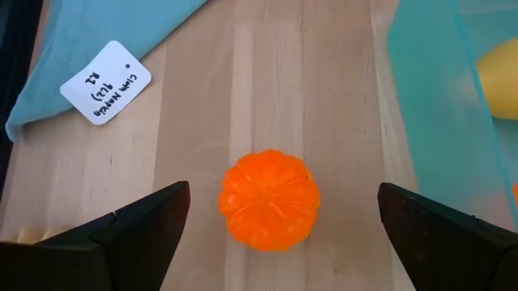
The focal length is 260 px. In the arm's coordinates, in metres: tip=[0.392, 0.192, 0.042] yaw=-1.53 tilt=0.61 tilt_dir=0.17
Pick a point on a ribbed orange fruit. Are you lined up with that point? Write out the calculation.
Ribbed orange fruit: pixel (269, 198)
Going straight down, the gripper lands at: (285, 195)
Gap right in the image ≈ -0.007 m
Gap up in the image ≈ -0.002 m
Image right, in the arm's axes = (cos(yaw), sin(yaw)) = (cos(-1.53), sin(-1.53)) = (0.041, -0.999)
Image up, in the arm's axes = (-sin(yaw), cos(yaw)) = (0.999, 0.041)
Move = gap right · image right + gap up · image up = -0.007 · (0.041, -0.999) + (-0.002) · (0.999, 0.041) = (-0.002, 0.007) m
New position = tip + move = (0.392, 0.192) + (-0.002, 0.007) = (0.390, 0.199) m
Length of the move = √((-0.002)² + 0.007²) = 0.007 m
Lined up (within 0.02 m)? 0.007 < 0.02, so yes
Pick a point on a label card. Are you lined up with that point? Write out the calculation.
Label card: pixel (106, 82)
Going straight down, the gripper lands at: (285, 195)
Gap right in the image ≈ -0.115 m
Gap up in the image ≈ 0.076 m
Image right, in the arm's axes = (cos(yaw), sin(yaw)) = (cos(-1.53), sin(-1.53)) = (0.041, -0.999)
Image up, in the arm's axes = (-sin(yaw), cos(yaw)) = (0.999, 0.041)
Move = gap right · image right + gap up · image up = -0.115 · (0.041, -0.999) + 0.076 · (0.999, 0.041) = (0.071, 0.118) m
New position = tip + move = (0.392, 0.192) + (0.071, 0.118) = (0.463, 0.310) m
Length of the move = √(0.071² + 0.118²) = 0.138 m
Lined up (within 0.02 m)? 0.138 ≥ 0.02, so no
